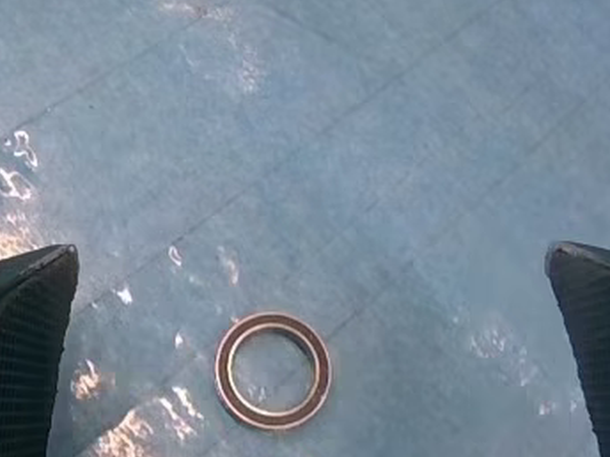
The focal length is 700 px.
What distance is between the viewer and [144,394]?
122 mm

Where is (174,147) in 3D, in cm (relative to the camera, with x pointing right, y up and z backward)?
(-2.7, 1.7, -14.3)

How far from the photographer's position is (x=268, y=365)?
13.1 cm

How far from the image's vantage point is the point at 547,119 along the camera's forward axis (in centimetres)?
17.0

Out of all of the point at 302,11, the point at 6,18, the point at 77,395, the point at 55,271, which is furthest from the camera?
the point at 302,11

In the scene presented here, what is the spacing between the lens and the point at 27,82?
0.458 ft

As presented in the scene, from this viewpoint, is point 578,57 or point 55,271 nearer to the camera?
point 55,271

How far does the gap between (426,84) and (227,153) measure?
0.052 m

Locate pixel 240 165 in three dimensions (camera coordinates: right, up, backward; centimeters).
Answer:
(-1.4, 1.3, -14.5)

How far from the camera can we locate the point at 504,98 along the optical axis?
16.9 cm

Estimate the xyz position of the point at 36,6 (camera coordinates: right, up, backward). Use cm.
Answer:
(-5.9, 4.9, -14.7)

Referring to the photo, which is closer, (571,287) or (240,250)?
(571,287)

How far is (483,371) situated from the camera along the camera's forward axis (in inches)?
5.48

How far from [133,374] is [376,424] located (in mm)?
44

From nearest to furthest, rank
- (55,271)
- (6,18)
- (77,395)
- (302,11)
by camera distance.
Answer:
(55,271)
(77,395)
(6,18)
(302,11)

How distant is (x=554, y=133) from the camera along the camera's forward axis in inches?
6.63

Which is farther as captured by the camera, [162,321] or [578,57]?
[578,57]

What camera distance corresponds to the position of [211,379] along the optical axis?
5.00 inches

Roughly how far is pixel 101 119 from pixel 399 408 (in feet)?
0.266

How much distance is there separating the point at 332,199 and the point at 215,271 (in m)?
0.030

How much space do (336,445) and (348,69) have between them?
3.24 inches

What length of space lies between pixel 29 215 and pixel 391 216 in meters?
0.073

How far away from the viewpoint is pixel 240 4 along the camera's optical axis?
161 millimetres
